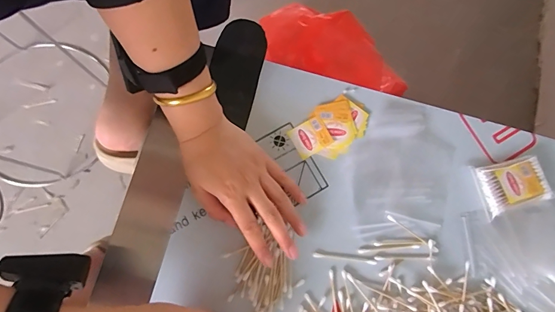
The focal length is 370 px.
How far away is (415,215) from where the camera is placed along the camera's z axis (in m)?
0.439

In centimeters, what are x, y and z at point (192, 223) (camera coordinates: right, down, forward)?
(-9.6, 7.6, 41.8)

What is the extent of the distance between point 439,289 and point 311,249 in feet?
0.482

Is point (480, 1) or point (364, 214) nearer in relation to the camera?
point (364, 214)

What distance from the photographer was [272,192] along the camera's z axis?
40.0cm

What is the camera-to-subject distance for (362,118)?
0.453m

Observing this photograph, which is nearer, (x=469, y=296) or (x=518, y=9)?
(x=469, y=296)

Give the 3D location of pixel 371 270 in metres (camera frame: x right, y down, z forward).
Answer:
(0.106, 0.129, 0.424)

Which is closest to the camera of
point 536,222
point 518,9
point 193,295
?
point 193,295

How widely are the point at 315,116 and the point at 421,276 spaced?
0.220 metres

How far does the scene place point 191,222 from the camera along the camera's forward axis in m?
0.419

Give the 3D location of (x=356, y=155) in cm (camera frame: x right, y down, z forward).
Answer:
(9.4, 0.0, 44.6)

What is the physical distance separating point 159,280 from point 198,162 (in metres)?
0.134

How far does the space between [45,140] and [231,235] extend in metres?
0.681

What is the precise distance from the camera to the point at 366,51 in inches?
27.22

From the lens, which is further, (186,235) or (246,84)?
(246,84)

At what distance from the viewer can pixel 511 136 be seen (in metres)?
0.473

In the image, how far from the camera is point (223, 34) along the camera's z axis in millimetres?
460

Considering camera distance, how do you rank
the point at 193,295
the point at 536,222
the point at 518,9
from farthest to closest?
the point at 518,9 → the point at 536,222 → the point at 193,295

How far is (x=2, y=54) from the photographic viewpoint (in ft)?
2.833

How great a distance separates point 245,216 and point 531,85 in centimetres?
97.1

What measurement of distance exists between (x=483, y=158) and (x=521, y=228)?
0.294 ft

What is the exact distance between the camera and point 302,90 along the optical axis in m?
0.466
